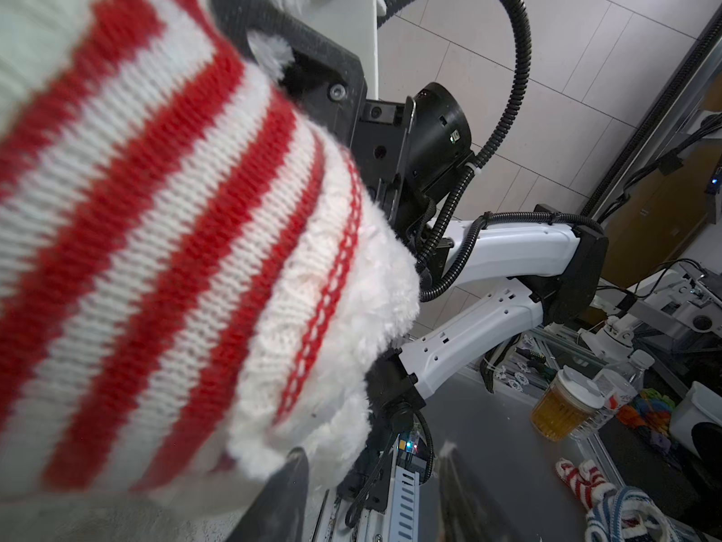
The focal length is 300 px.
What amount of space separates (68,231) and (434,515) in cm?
50.8

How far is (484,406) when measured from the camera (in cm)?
63.0

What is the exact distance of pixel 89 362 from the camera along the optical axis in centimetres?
5.1

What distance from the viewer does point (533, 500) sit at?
0.48m

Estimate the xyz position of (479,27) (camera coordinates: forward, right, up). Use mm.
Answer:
(532, 203, 387)

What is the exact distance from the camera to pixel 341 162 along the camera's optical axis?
0.283ft

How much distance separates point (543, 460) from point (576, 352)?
59.3 centimetres

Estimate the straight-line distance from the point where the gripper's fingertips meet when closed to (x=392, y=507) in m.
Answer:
0.40

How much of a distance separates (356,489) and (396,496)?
0.06 metres

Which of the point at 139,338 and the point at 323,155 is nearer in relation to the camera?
the point at 139,338

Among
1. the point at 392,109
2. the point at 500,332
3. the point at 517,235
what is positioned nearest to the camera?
the point at 392,109

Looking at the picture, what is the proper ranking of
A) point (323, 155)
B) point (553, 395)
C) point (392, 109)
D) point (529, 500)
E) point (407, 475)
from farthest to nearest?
1. point (553, 395)
2. point (529, 500)
3. point (407, 475)
4. point (392, 109)
5. point (323, 155)

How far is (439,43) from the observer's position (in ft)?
1.80

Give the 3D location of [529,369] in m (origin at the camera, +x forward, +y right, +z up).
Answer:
(0.817, 0.475, -0.261)

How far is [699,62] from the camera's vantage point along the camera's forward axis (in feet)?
1.50

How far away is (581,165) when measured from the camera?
57.2 centimetres

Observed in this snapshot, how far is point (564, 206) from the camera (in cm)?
60.1

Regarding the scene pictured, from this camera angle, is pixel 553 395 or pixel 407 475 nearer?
pixel 407 475

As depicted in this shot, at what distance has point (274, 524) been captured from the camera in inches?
2.47

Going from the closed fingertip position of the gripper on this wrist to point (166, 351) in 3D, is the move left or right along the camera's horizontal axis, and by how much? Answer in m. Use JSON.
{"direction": "left", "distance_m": 0.038}

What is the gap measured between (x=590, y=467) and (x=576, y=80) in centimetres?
64.9

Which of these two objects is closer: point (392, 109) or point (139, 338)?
point (139, 338)

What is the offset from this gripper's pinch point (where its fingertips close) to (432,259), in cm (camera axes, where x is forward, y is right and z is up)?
(18.2, 6.2, 6.4)

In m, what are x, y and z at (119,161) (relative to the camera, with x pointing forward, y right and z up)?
(0.050, -0.038, 0.016)

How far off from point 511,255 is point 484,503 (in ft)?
0.93

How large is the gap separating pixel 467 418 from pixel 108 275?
2.140 feet

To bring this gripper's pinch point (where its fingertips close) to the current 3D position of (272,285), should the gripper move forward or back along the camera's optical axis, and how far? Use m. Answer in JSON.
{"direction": "back", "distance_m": 0.026}
